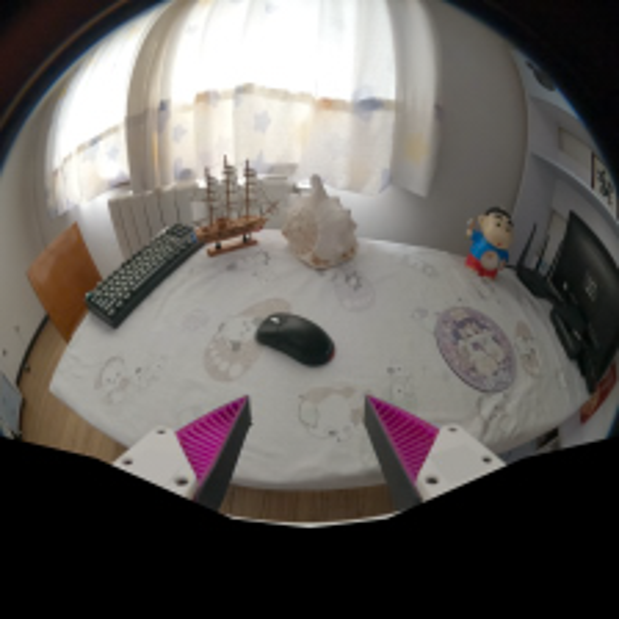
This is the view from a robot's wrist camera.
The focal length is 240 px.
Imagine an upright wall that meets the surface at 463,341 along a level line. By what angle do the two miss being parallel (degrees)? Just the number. 89
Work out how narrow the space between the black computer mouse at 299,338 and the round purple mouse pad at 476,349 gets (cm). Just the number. 20.9
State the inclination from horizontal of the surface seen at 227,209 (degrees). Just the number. 88
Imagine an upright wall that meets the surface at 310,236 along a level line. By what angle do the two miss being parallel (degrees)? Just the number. 12
